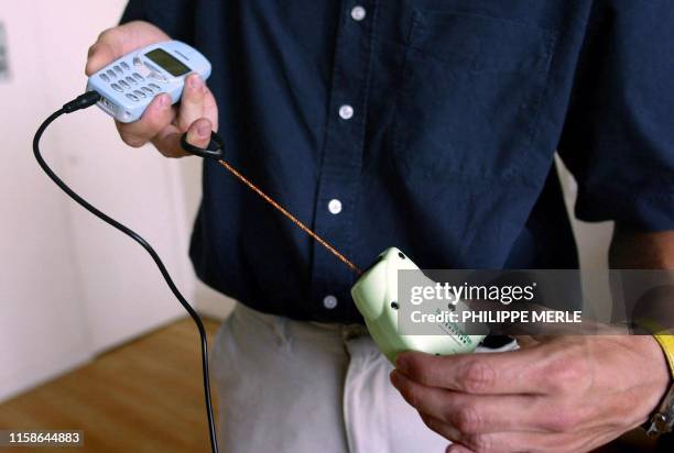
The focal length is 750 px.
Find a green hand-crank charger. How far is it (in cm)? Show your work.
Pixel: (387, 308)
Edge pixels: (361, 275), (447, 354)
Size in the image = √((447 − 361)² + (354 − 275)²) = 117 px
Physical size ≈ 9.3 cm
Distance = focal length × physical size ÷ size in the image = 750 × 9.3 ÷ 117 = 59.6 cm
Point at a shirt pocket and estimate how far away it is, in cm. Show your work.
Pixel: (470, 95)
Edge pixels: (437, 174), (499, 18)
Size in the image = √((499 − 437)² + (174 − 18)²) = 168 px
Physical size ≈ 16.3 cm
Distance = focal length × physical size ÷ size in the image = 750 × 16.3 ÷ 168 = 72.8 cm
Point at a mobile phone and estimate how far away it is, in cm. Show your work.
Pixel: (145, 78)
Edge pixels: (97, 103), (203, 55)
Size in the image = √((203 − 97)² + (103 − 55)²) = 116 px
Physical size ≈ 11.0 cm
Distance = focal length × physical size ÷ size in the image = 750 × 11.0 ÷ 116 = 71.1 cm
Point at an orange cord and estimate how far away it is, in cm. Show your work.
Pixel: (291, 217)
Edge pixels: (219, 159), (361, 273)
Size in the image = √((361 − 219)² + (273 − 159)²) = 182 px
Physical size ≈ 16.9 cm
Distance = focal length × physical size ÷ size in the image = 750 × 16.9 ÷ 182 = 69.6 cm
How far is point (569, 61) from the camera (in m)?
0.70
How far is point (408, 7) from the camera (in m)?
0.72
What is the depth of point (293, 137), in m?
0.76
